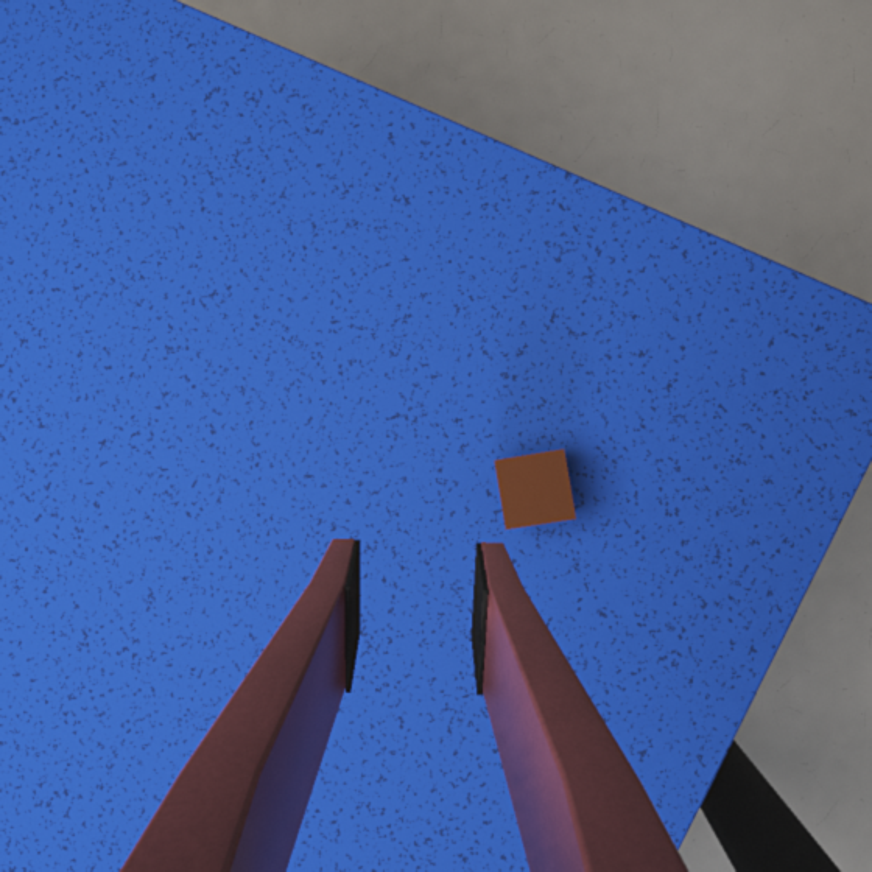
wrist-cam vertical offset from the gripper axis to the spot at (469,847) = 12.9 inches down
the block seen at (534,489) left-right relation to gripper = right
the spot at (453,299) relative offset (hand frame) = 0.8 inches right, 0.8 inches up, 14.1 inches forward
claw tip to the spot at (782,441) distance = 15.3 inches
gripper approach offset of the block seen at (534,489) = 10.6 inches
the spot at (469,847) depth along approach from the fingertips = 9.2 inches
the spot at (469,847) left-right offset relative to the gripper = 1.1 inches right
